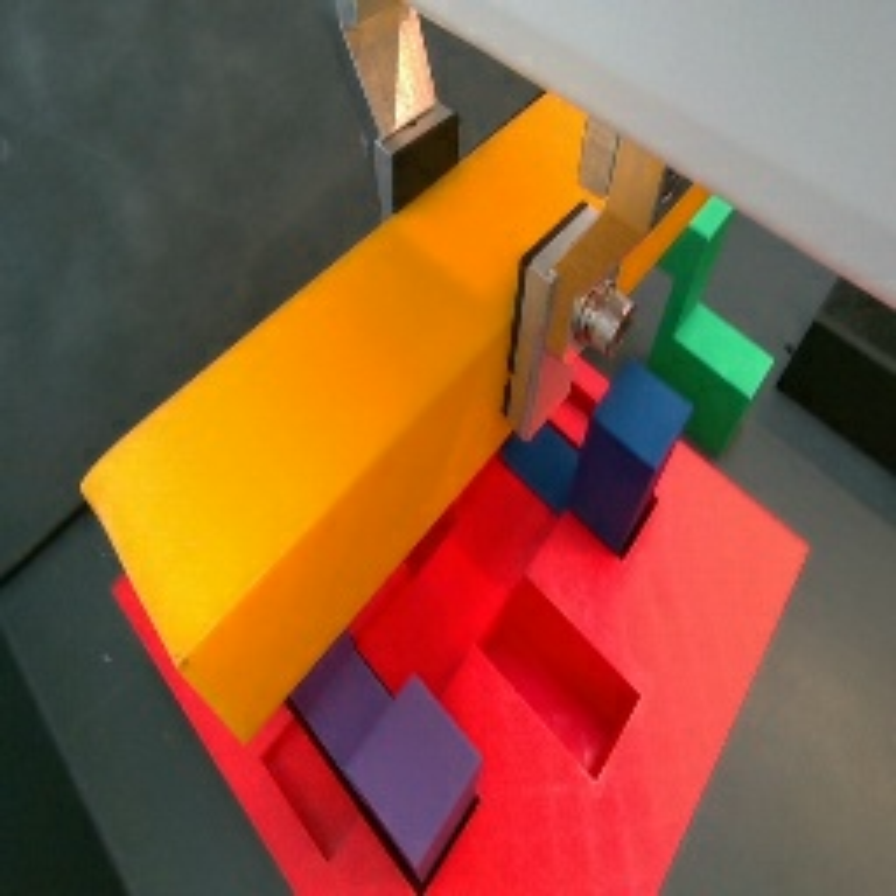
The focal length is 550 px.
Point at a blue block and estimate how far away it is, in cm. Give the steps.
Pixel: (631, 435)
Endpoints: (585, 440), (659, 471)
Size in the image = √((659 − 585)² + (471 − 440)²) = 80 px
Physical size ≈ 3.2 cm
Distance = focal length × physical size / size in the image = 550 × 3.2 / 80 = 22.0 cm
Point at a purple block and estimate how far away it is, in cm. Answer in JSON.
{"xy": [418, 771], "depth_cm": 16.2}
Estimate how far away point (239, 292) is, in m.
0.364
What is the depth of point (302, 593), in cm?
11.2
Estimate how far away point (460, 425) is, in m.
0.136
